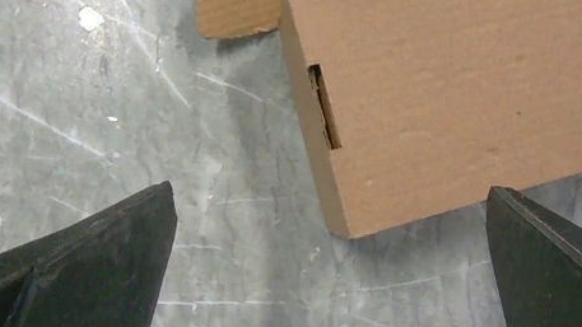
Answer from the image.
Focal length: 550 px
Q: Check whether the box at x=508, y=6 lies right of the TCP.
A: Yes.
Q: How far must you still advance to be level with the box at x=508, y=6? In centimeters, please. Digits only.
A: 8.6
